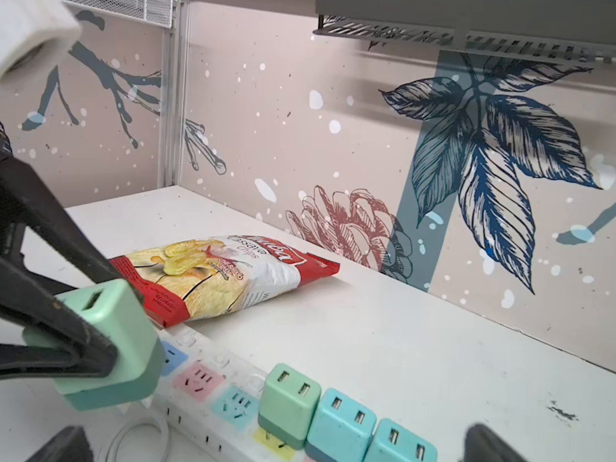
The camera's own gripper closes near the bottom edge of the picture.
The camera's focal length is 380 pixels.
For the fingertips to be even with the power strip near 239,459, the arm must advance 12.1 centimeters.
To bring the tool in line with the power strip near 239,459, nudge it left.
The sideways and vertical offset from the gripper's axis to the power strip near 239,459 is 2.5 centimeters to the left and 19.0 centimeters down.
